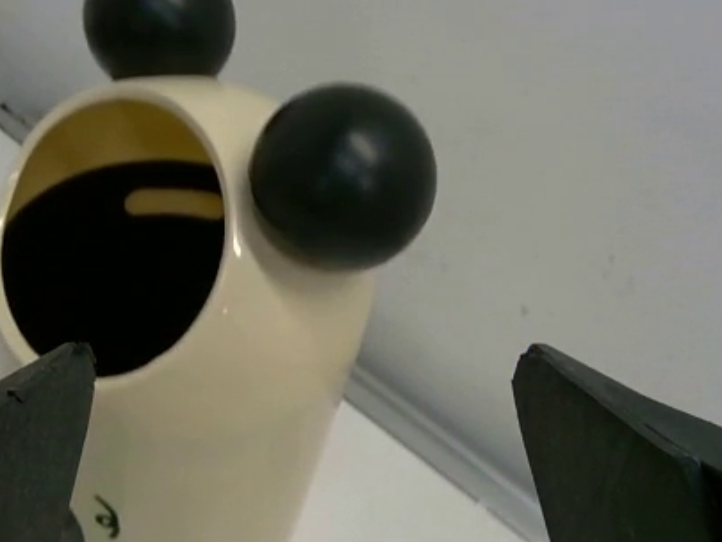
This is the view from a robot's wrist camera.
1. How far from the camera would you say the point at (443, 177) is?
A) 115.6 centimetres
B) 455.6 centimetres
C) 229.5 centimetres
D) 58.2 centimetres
D
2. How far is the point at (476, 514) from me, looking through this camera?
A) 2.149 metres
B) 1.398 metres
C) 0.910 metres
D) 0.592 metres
D
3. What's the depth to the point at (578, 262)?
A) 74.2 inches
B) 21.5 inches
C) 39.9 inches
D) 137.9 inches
B
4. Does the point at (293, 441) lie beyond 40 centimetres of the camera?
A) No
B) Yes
A
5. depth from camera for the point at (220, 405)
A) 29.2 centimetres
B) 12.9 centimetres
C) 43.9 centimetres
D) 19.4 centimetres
A
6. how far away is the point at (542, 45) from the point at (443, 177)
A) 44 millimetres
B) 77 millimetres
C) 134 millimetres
C
